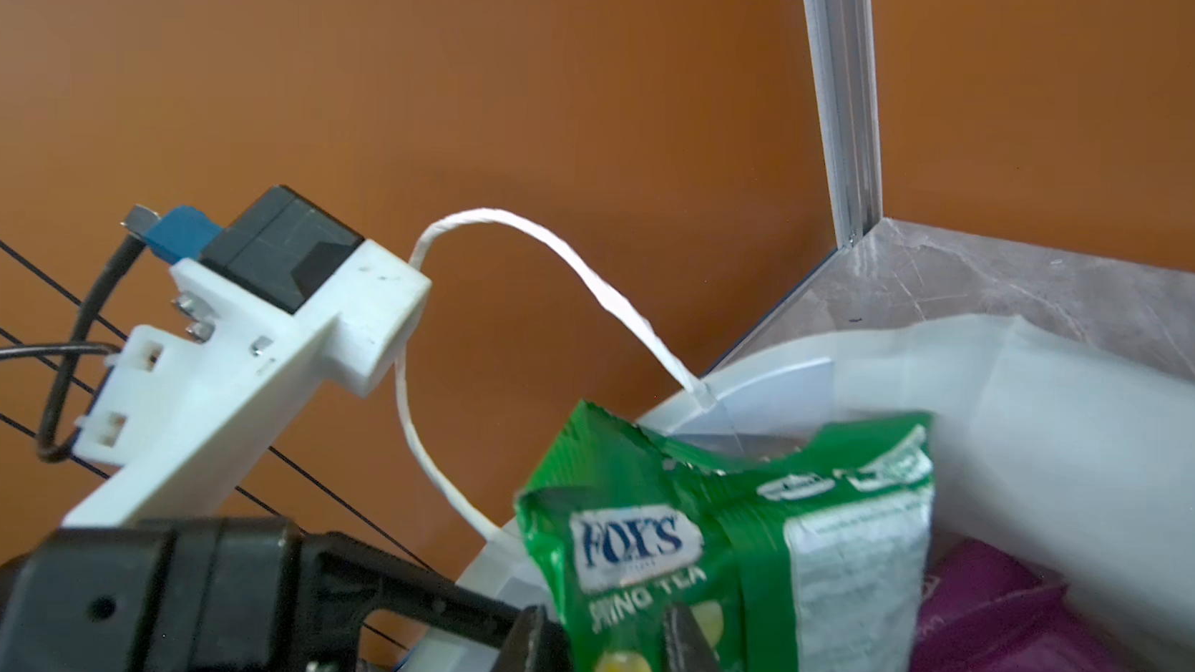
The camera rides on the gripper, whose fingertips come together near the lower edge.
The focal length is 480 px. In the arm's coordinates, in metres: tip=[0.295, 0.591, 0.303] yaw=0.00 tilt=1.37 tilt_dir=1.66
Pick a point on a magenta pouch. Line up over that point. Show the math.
Magenta pouch: pixel (996, 665)
Spot straight below the gripper: (607, 630)
Error right in the picture ≈ 0.089 m
Error up in the picture ≈ 0.029 m, ignoring height (the point only appears below the landing spot because of the viewpoint)
Picture right, in the arm's axes = (cos(yaw), sin(yaw)) = (cos(0.00), sin(0.00)) = (1.000, 0.000)
Picture up, in the arm's axes = (-sin(yaw), cos(yaw)) = (0.000, 1.000)
Move = error right × picture right + error up × picture up = 0.089 × (1.000, 0.000) + 0.029 × (0.000, 1.000) = (0.089, 0.029) m
Goal = tip + move = (0.295, 0.591) + (0.089, 0.029) = (0.384, 0.620) m
Length of the move = √(0.089² + 0.029²) = 0.094 m
Already lined up (within 0.02 m)? 0.094 ≥ 0.02, so no
